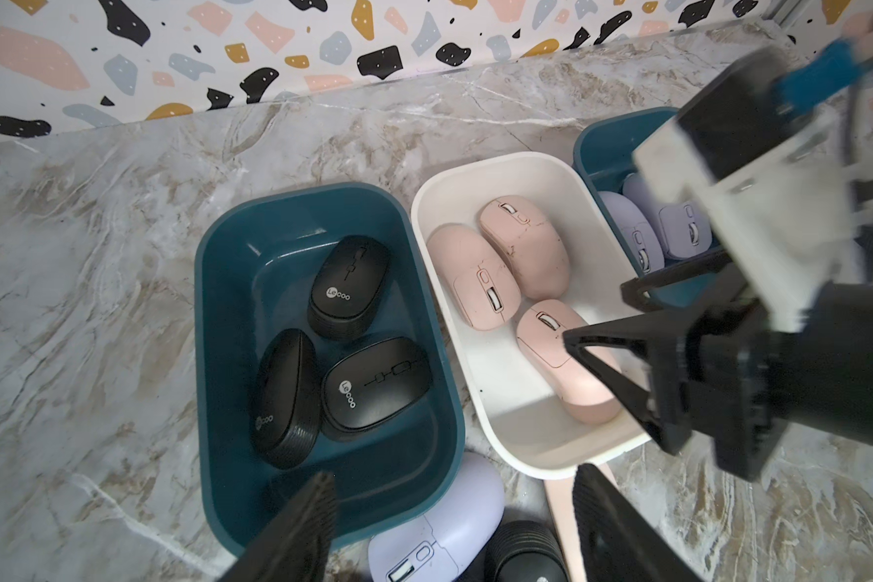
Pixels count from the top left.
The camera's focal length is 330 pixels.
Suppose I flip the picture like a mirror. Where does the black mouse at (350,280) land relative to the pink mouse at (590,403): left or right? Right.
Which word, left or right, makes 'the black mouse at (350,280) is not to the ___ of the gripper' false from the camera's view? Left.
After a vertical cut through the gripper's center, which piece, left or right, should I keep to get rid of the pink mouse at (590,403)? Left.
